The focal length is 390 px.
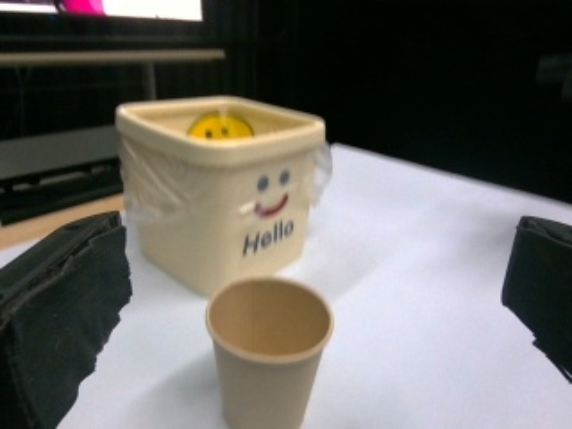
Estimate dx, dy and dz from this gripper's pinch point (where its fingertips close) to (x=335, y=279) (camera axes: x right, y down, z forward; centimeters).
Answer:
(4.3, 5.9, 28.6)

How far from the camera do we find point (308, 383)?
0.715 feet

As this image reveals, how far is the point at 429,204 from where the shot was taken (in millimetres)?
590

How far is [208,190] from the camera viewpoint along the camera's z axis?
30.7 cm

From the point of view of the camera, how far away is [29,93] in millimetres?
1785

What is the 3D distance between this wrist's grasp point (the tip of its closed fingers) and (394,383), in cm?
21.9

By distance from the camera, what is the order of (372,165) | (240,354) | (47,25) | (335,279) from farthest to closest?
(47,25) > (372,165) > (335,279) > (240,354)

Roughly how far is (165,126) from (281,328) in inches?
10.38

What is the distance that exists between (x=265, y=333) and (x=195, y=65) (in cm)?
213.3

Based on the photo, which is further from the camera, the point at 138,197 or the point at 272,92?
the point at 272,92

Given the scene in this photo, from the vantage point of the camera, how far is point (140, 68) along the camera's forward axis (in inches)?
85.56

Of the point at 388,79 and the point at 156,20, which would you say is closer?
the point at 388,79

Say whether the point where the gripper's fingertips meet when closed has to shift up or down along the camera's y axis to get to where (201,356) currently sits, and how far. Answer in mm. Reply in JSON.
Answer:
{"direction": "down", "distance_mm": 102}

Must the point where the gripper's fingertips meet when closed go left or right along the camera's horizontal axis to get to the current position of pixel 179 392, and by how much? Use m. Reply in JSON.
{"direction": "left", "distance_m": 0.081}

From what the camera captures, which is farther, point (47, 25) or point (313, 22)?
point (313, 22)

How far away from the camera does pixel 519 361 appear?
1.018 ft

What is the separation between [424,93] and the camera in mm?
1438

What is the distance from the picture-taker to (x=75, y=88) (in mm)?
1950

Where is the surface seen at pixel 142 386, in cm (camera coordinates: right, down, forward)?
(-10.1, 12.1, 26.8)

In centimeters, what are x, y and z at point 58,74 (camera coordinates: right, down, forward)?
(-111.4, -68.6, 186.3)

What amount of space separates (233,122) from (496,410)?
380 mm

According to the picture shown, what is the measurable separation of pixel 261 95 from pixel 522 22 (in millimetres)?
1314

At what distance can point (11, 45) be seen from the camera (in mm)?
1135

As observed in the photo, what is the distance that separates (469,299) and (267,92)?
192.9 cm

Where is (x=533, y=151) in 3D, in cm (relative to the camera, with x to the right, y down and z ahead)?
(78.4, -20.1, 123.6)

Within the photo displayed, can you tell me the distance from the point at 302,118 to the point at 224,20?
1.95m

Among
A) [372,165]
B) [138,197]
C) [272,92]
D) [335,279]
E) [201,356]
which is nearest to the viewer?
[201,356]
